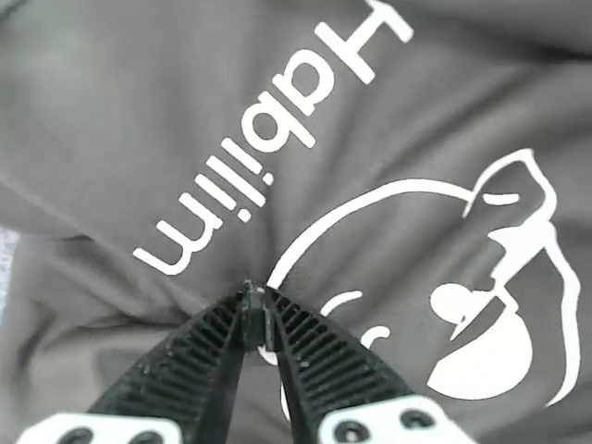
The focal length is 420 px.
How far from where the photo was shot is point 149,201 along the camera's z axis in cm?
11.7

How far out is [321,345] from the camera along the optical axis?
99 mm

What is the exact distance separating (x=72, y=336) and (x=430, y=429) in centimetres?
10.8

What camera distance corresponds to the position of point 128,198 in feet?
0.381

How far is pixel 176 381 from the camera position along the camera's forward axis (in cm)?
8.6

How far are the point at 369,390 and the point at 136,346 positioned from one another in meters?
0.079

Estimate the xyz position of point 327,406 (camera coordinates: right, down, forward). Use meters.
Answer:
(0.008, 0.036, 0.081)

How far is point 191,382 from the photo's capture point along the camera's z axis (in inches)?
3.41

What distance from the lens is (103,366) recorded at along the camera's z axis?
0.431ft

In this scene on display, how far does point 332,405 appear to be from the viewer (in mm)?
81

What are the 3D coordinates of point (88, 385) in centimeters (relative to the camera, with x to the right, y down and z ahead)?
(-6.2, 5.2, 13.3)

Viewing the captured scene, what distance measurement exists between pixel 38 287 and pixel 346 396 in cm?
9.5

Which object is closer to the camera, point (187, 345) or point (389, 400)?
point (389, 400)

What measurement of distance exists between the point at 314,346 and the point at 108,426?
45 millimetres

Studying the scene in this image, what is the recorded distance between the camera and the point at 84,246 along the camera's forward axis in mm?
124

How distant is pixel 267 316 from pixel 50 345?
71 mm

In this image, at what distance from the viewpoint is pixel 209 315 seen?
109 mm

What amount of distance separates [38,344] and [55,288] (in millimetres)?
21

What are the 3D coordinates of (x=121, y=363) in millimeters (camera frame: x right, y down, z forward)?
(-51, 45, 132)
